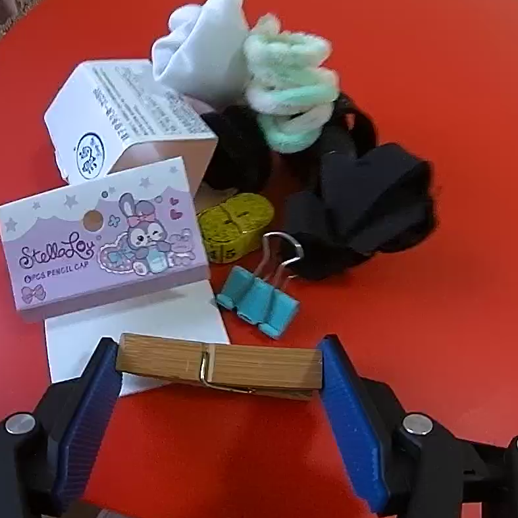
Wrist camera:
**For the pink cartoon box at pixel x=118, y=236 to be kept by the crop, which half of the frame should be trimmed off, right or left?**
right

**To keep the white box at pixel x=111, y=117 in the shot while discarding one half, left or right, which half goes?**
right

